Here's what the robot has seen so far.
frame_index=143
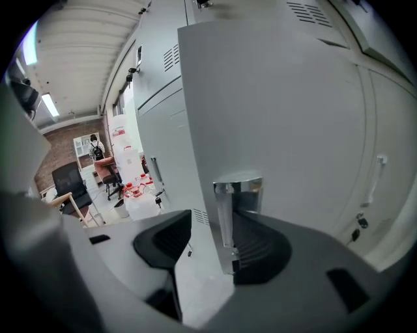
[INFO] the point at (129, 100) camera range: 186.9cm
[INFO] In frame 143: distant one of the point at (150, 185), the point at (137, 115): The point at (150, 185)
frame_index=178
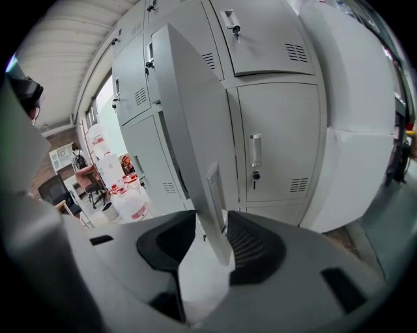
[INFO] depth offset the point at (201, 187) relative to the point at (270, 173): -22.1cm
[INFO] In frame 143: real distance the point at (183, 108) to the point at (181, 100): 2.0cm
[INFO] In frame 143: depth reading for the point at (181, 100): 18.6cm
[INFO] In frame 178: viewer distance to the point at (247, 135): 28.7cm
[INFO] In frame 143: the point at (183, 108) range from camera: 19.1cm
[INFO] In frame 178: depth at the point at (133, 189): 84.1cm
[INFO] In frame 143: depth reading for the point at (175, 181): 29.0cm
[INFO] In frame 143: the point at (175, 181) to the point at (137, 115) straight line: 28.0cm
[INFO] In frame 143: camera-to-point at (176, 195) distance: 31.1cm
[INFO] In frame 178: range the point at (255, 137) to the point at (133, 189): 113.8cm
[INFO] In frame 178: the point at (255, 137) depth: 28.3cm
